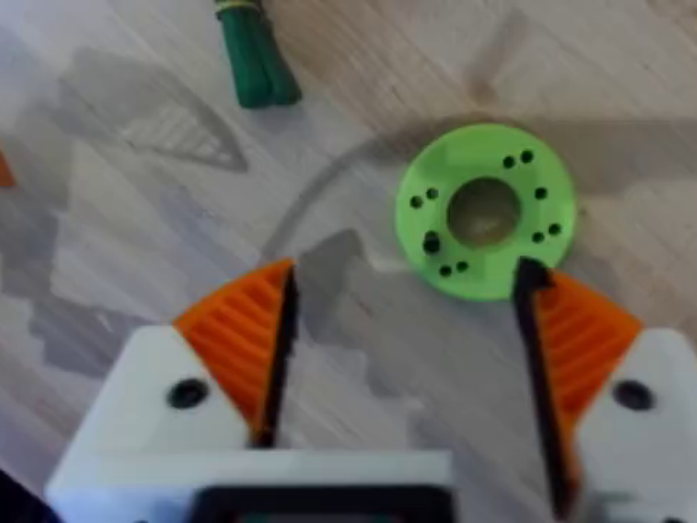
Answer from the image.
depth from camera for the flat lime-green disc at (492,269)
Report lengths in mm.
About 259 millimetres from the camera.
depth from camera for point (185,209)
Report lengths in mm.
About 299 millimetres from the camera.
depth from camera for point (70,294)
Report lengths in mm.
About 320 millimetres from the camera.
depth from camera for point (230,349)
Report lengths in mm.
About 173 millimetres from the camera.
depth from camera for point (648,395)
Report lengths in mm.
About 136 millimetres from the camera.
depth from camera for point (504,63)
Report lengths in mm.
About 256 millimetres from the camera.
